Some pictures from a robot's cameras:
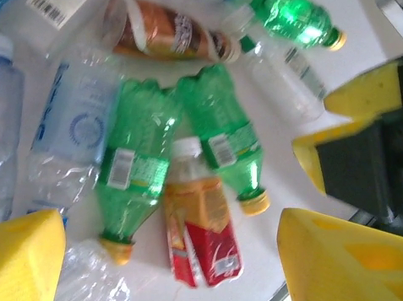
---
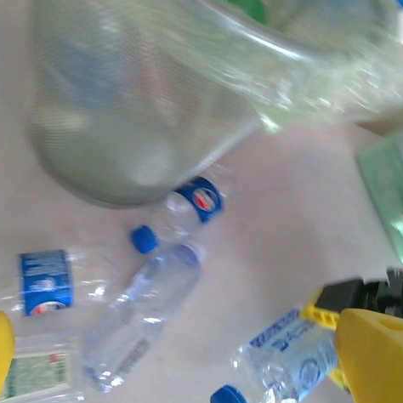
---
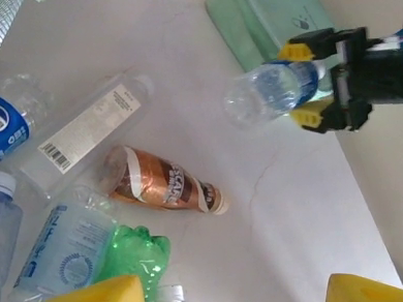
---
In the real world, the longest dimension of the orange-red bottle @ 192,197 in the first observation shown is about 5.1 inches.
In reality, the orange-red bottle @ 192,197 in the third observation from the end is 2.3 inches wide.
